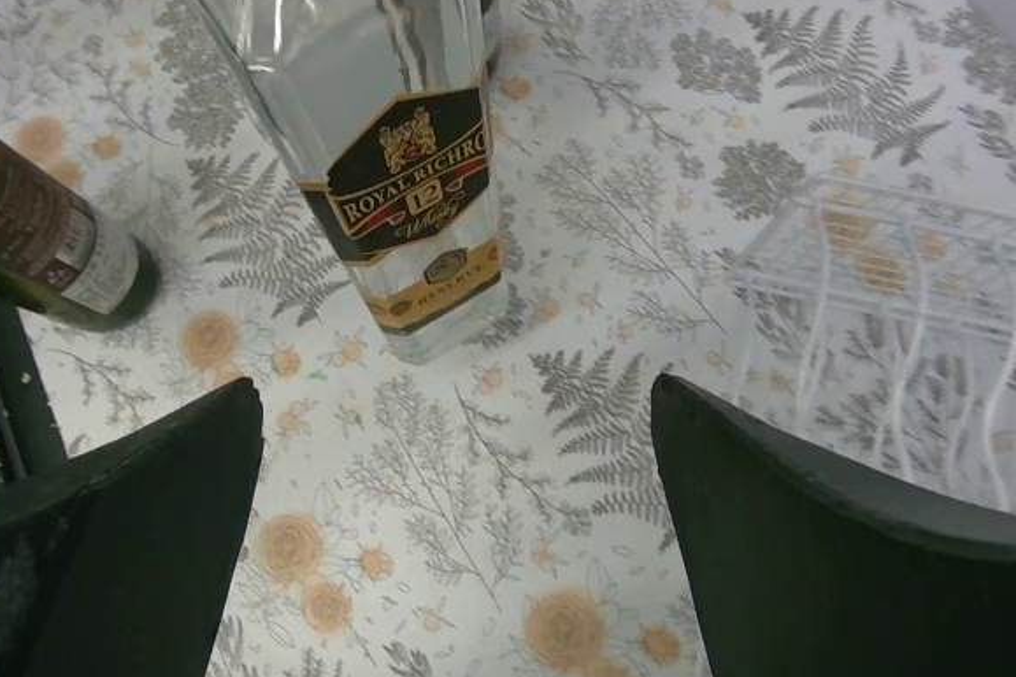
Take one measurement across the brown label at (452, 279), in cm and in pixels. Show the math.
True span ≈ 5.6 cm
Opposite edges: (375, 318), (499, 256)
Span in pixels = √((499 - 375)² + (318 - 256)²) = 139 px
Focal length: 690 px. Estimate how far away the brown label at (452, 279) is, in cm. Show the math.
Distance = focal length × true span / span in pixels = 690 × 5.6 / 139 = 27.8 cm
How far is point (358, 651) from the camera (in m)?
0.404
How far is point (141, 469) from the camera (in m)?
0.095
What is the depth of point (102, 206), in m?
0.495
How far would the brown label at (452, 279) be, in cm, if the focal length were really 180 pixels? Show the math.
Distance = focal length × true span / span in pixels = 180 × 5.6 / 139 = 7.3 cm
